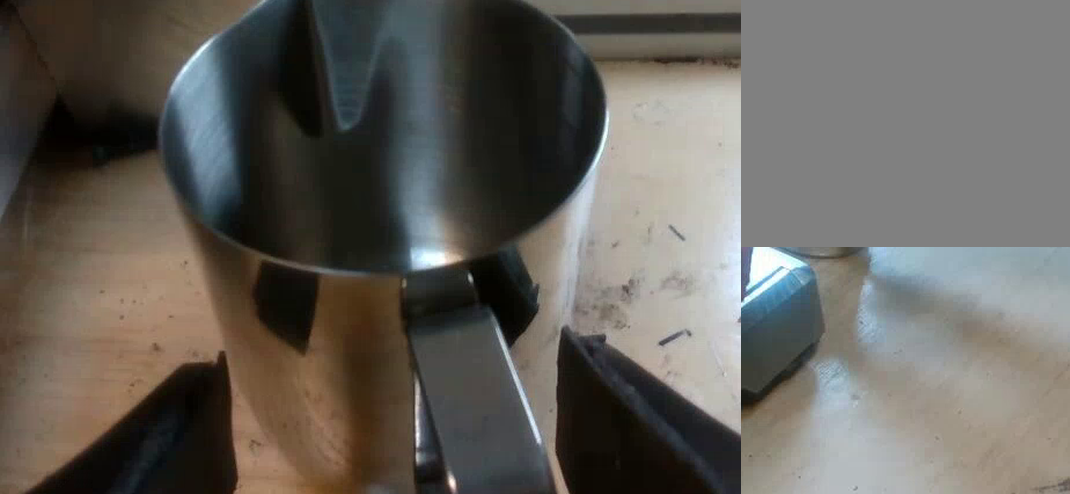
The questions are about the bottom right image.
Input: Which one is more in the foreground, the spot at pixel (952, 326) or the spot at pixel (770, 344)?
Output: the spot at pixel (770, 344)
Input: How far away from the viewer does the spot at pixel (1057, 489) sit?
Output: I'd say 37.4cm.
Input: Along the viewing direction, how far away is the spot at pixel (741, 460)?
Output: I'd estimate 34.9cm.
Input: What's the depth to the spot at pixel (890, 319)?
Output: That's 46.8cm.
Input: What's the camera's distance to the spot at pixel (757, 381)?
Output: The camera is 36.7cm from the spot at pixel (757, 381).
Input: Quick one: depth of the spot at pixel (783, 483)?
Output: Estimated at 34.3cm.
